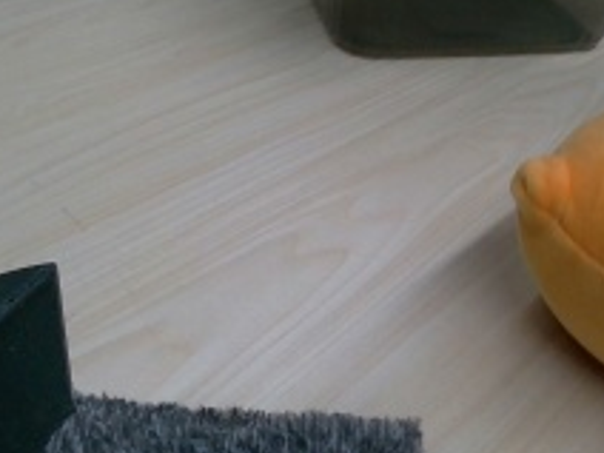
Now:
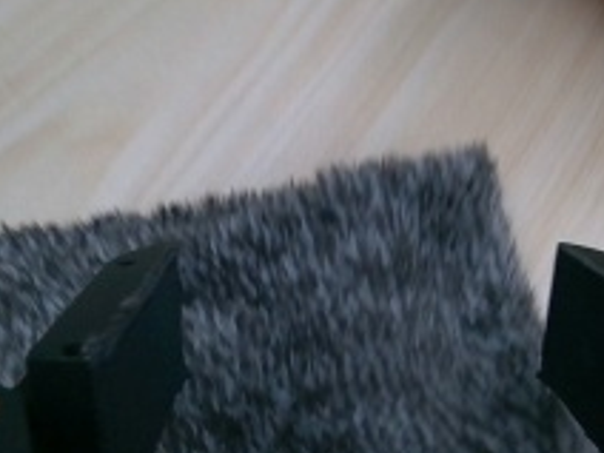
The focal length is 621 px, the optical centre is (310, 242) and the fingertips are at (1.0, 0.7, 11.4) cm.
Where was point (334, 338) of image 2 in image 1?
out of view
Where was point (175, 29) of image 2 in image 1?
[248, 281]
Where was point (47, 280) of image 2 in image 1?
[121, 439]
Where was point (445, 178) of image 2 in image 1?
[381, 437]
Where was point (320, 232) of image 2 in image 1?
[294, 452]
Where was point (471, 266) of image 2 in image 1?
out of view
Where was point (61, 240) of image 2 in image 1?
[136, 414]
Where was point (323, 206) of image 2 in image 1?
[300, 435]
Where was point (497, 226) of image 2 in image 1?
out of view
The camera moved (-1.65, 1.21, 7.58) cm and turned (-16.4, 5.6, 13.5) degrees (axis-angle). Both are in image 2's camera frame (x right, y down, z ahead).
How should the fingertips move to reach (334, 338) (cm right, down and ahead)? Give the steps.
Same point in image 1: out of view, so can't triangulate
Estimated depth ~ 11.0 cm
Right of the camera = (x - centre x) * depth / focal length = (334 - 310) * 11.0 / 621 = 0.4 cm
Down from the camera = (y - centre y) * depth / focal length = (338 - 242) * 11.0 / 621 = 1.7 cm
From the fingertips = (right, down, depth) - fingertips = (0.4, 1.7, 11.0) - (1.0, 0.7, 11.4) = (-0.6, 1.0, -0.4) cm
If I closed now, would that point be between the fingertips? yes
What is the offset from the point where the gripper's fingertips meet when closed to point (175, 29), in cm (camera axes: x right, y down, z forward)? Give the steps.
Same point in image 1: (248, 281)
Lens distortion: small
With the camera's turn undone = (248, 281) rotated by (16.4, -5.6, -13.5) degrees = (174, 123)
Disparity in y = 123 - 29 = 94 px
Pixels from centre = 123 - 242 = -119 px
Depth = (focal length * move down - pixels from centre * move ahead) / disparity = (621 * 1.21 - (-119) * 7.58) / 94 = (751.41 - (-902.02)) / 94 = 1653.43 / 94 = 17.6 cm
Right of the camera = (x - centre x) * depth / focal length = (175 - 310) * 17.6 / 621 = -3.8 cm
Down from the camera = (y - centre y) * depth / focal length = (29 - 242) * 17.6 / 621 = -6.0 cm
From the fingertips = (right, down, depth) - fingertips = (-3.8, -6.0, 17.6) - (1.0, 0.7, 11.4) = (-4.8, -6.7, 6.2) cm
If I closed now, would that point be between the fingertips? no
